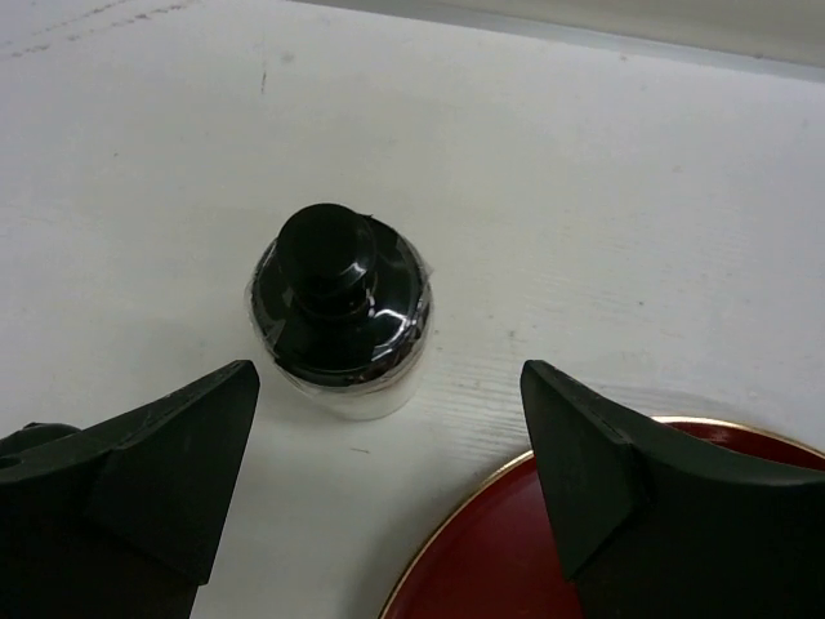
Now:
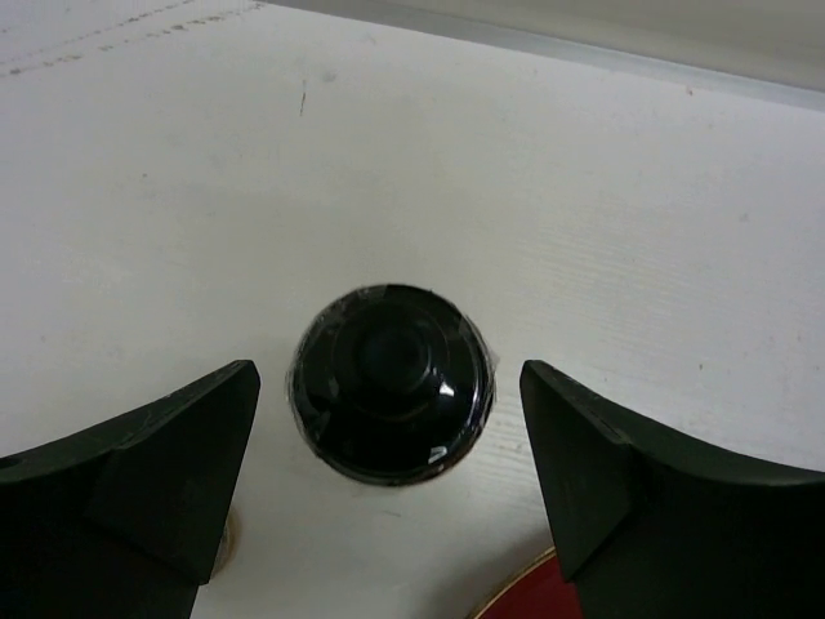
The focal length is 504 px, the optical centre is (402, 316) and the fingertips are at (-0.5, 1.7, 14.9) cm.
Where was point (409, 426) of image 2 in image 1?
[354, 328]
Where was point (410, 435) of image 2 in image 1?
[355, 336]
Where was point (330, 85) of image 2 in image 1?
[288, 65]
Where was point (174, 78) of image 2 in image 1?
[140, 64]
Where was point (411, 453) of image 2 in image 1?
[357, 353]
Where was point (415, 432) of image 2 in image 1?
[360, 333]
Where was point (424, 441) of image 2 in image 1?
[368, 341]
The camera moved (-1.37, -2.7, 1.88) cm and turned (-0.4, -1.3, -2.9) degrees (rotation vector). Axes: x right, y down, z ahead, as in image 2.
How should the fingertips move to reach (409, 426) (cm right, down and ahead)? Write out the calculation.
Same point in image 1: (354, 328)
Lens distortion: small
Corrected for the turn = (354, 328) rotated by (0.4, 1.3, 2.9) degrees = (365, 322)
Shift in y = 322 - 426 = -104 px
Pixels from centre = 322 - 316 = 6 px
Depth = (focal length * move down - pixels from centre * move ahead) / shift = (504 * (-2.7) - 6 * 1.88) / (-104) = (-1360.8 - 11.28) / (-104) = -1372.08 / (-104) = 13.2 cm
Right of the camera = (x - centre x) * depth / focal length = (409 - 402) * 13.2 / 504 = 0.2 cm
Down from the camera = (y - centre y) * depth / focal length = (426 - 316) * 13.2 / 504 = 2.9 cm
From the fingertips = (right, down, depth) - fingertips = (0.2, 2.9, 13.2) - (-0.5, 1.7, 14.9) = (0.7, 1.2, -1.7) cm
If I closed now, would that point be between the fingertips? yes
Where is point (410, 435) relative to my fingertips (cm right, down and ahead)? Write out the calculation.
Same point in image 1: (355, 336)
Lens distortion: small
Corrected for the turn = (355, 336) rotated by (0.4, 1.3, 2.9) degrees = (366, 330)
Shift in y = 330 - 435 = -105 px
Pixels from centre = 330 - 316 = 14 px
Depth = (focal length * move down - pixels from centre * move ahead) / shift = (504 * (-2.7) - 14 * 1.88) / (-105) = (-1360.8 - 26.32) / (-105) = -1387.12 / (-105) = 13.2 cm
Right of the camera = (x - centre x) * depth / focal length = (410 - 402) * 13.2 / 504 = 0.2 cm
Down from the camera = (y - centre y) * depth / focal length = (435 - 316) * 13.2 / 504 = 3.1 cm
From the fingertips = (right, down, depth) - fingertips = (0.2, 3.1, 13.2) - (-0.5, 1.7, 14.9) = (0.7, 1.4, -1.7) cm
If I closed now, would that point be between the fingertips? yes
